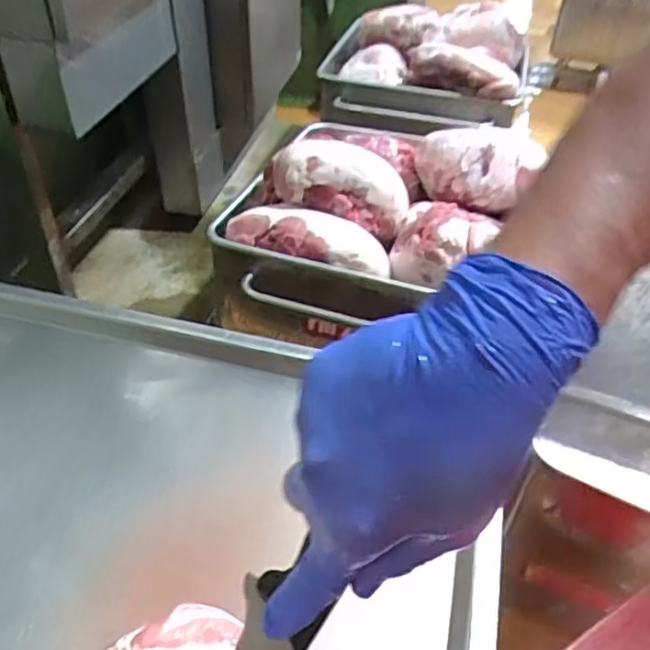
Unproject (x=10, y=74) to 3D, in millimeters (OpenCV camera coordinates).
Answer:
(-612, -487, 1237)

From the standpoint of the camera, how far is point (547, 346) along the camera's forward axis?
0.238 metres

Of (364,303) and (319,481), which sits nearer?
(319,481)

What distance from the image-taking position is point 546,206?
26.9 cm

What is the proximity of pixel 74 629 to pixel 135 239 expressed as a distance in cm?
156.9

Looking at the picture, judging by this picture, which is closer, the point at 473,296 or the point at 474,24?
the point at 473,296

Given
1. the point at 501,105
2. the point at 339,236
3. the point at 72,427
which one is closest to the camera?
the point at 72,427

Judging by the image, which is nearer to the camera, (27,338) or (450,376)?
(450,376)

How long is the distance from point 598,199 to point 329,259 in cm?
92.6

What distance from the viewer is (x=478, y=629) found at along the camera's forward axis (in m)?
0.559

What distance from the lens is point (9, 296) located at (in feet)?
3.004

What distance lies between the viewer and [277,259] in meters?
1.236

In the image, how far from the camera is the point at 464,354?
0.785 feet

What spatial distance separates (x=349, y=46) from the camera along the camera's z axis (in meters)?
2.082

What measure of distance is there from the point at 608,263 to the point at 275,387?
610 mm

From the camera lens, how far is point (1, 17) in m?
1.142

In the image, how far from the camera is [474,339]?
241 millimetres

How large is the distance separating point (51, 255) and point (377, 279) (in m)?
0.863

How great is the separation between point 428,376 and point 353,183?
102.7cm

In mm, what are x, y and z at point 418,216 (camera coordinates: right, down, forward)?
(187, -218, 1273)

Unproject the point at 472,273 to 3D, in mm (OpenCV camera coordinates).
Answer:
(60, -21, 259)

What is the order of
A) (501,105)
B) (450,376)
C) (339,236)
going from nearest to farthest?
(450,376), (339,236), (501,105)

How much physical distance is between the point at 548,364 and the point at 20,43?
49.61 inches
